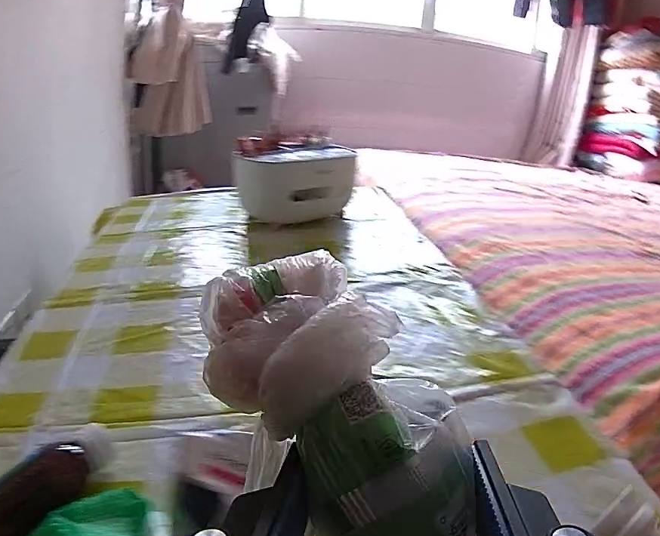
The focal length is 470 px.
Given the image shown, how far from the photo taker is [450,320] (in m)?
0.498

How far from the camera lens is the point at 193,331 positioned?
0.465 metres

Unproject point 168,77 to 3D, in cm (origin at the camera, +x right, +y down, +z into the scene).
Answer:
(-61.2, -72.1, 156.4)

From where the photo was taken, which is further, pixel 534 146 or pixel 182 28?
pixel 534 146

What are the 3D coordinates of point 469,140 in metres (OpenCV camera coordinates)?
(0.878, -0.853, 2.852)

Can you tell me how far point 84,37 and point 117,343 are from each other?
1.028 metres

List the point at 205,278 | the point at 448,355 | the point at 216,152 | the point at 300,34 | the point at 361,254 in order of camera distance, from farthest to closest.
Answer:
the point at 300,34 > the point at 216,152 > the point at 361,254 > the point at 205,278 > the point at 448,355

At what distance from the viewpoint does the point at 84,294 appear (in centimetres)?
53.8

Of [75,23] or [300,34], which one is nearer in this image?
[75,23]

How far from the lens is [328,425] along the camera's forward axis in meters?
0.104

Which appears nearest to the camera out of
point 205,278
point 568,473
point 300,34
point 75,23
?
point 568,473

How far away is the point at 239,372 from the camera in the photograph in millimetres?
110

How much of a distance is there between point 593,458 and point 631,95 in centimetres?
274.9

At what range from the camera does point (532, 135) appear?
282.0cm

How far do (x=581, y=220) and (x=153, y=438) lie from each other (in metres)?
0.947

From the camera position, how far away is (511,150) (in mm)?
2903

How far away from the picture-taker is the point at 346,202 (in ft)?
2.693

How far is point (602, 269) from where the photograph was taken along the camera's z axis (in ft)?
2.082

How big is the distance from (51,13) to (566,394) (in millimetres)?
1193

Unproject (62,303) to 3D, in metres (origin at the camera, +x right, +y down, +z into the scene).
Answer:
(-0.341, 0.032, 0.518)

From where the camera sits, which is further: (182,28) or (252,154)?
(182,28)

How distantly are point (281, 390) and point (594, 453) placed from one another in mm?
311

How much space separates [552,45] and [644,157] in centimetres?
102.8
